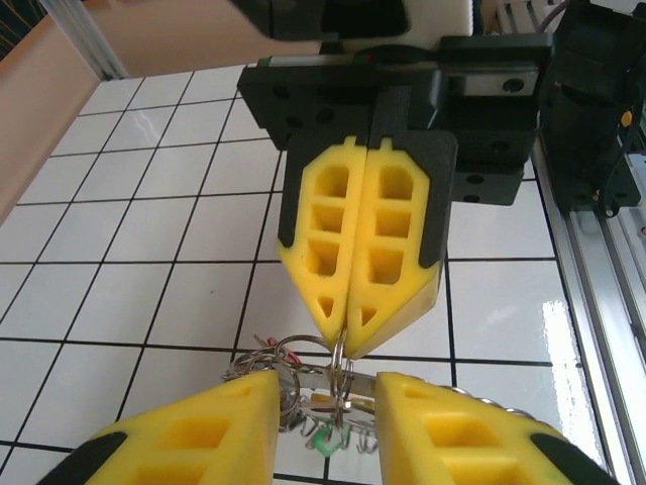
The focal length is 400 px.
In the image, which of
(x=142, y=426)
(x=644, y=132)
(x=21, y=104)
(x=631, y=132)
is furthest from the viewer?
(x=21, y=104)

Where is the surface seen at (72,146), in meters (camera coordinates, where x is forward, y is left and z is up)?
(0.640, 0.403, 0.160)

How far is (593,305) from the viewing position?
339mm

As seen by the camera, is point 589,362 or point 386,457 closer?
point 386,457

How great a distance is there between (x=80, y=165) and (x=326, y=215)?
24.21 inches

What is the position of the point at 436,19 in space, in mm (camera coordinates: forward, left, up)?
(113, -33, 64)

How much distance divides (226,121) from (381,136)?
52.1cm

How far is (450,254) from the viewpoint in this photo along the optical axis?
394 millimetres

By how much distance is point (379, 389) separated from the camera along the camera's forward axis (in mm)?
87

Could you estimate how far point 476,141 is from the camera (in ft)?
0.47

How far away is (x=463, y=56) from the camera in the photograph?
123 mm

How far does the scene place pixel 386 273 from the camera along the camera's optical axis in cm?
12.5

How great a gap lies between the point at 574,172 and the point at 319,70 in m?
0.38

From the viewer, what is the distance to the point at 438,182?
11.3 centimetres

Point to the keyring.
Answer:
[303,377]

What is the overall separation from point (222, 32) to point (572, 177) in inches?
24.30

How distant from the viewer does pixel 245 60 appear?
0.74 metres

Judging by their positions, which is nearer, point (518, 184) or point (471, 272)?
point (518, 184)
